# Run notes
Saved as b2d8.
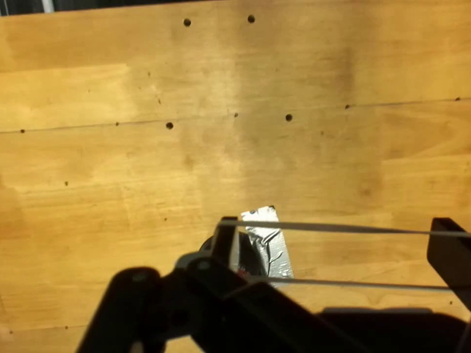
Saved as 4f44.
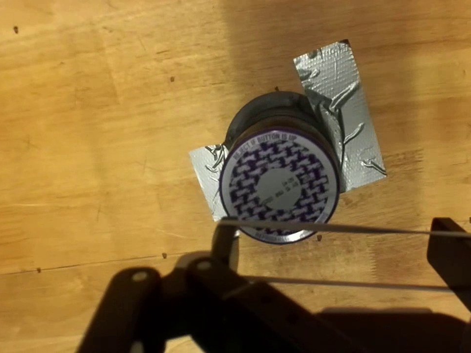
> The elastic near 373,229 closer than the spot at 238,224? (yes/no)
no
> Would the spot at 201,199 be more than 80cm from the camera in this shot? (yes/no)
no
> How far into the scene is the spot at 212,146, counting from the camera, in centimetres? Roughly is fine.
about 33cm
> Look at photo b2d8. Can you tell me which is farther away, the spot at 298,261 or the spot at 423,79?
the spot at 298,261
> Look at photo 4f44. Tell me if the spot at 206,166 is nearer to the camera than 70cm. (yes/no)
yes
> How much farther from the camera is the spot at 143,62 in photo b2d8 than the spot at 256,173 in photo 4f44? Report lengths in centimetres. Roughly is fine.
27cm
